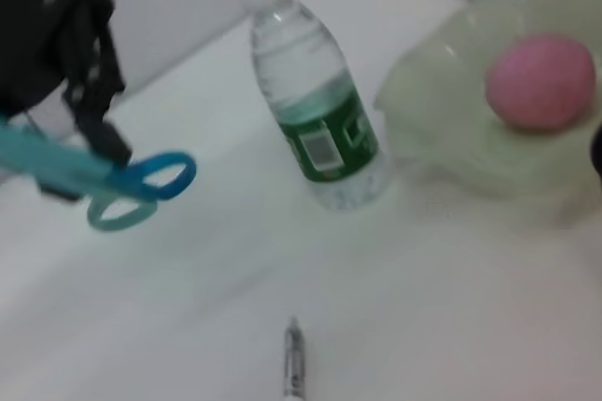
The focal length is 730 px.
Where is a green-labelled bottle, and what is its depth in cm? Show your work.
Location: (312, 108)
Edge pixels: (267, 104), (347, 64)
Size in pixels = √((347 - 267)² + (104 - 64)²) = 89 px
Actual size ≈ 5.9 cm
Depth = focal length · actual size / size in pixels = 730 · 5.9 / 89 = 48.4 cm
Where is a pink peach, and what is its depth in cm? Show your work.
Location: (540, 80)
Edge pixels: (540, 35), (540, 131)
Size in pixels = 131 - 35 = 96 px
Actual size ≈ 6.2 cm
Depth = focal length · actual size / size in pixels = 730 · 6.2 / 96 = 47.1 cm
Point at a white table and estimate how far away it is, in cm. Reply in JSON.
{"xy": [192, 313], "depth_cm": 52.2}
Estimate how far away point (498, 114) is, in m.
0.50
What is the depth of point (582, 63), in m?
0.47
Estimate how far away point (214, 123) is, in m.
0.74
